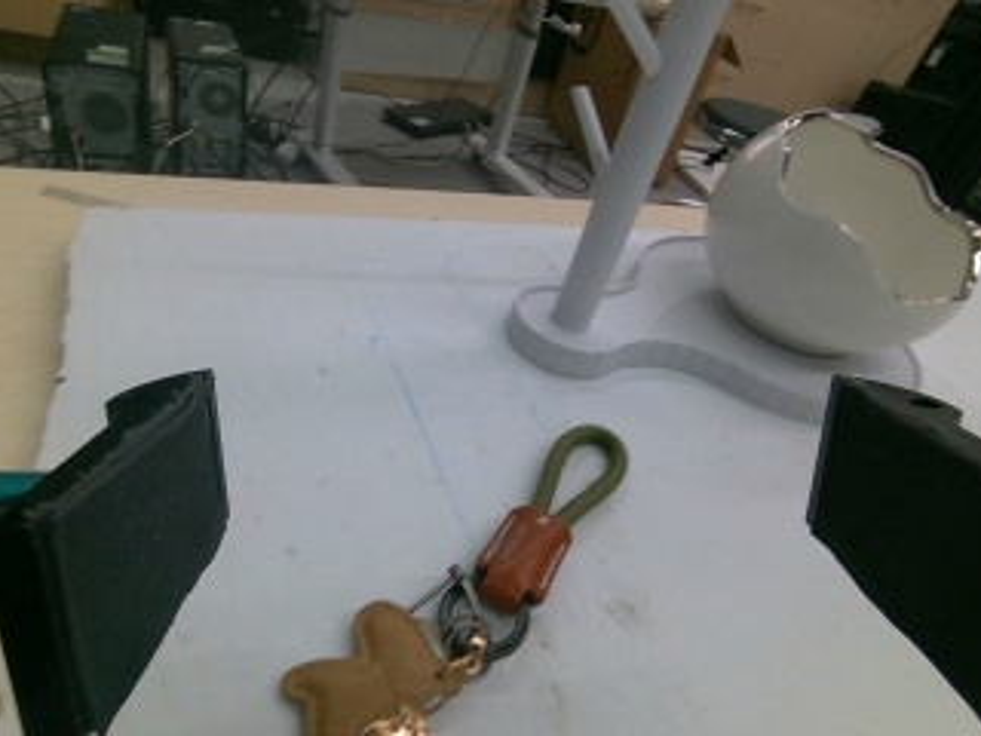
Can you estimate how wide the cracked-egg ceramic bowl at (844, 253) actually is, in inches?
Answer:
Approximately 4.9 inches.
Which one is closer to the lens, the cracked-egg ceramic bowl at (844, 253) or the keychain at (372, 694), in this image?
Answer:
Looks like the keychain.
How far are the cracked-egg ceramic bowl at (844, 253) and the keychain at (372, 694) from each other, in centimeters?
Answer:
That's roughly 27.3 centimeters.
